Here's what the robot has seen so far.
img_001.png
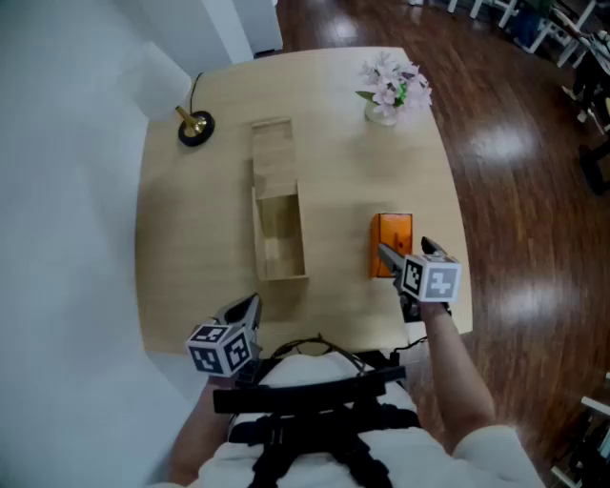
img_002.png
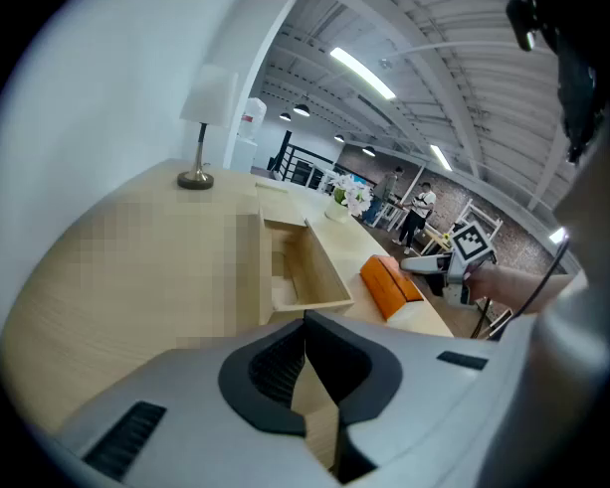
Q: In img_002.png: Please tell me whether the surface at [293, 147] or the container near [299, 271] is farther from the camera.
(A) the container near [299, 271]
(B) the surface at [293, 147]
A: (B) the surface at [293, 147]
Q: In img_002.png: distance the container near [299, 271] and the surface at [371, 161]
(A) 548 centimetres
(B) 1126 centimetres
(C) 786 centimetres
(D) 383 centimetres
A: (A) 548 centimetres
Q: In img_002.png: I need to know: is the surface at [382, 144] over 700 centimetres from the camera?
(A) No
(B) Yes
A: (A) No
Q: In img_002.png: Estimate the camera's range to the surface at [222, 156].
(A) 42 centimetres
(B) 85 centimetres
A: (B) 85 centimetres
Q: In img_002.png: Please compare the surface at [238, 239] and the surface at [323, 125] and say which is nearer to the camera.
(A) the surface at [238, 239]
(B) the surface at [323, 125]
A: (A) the surface at [238, 239]
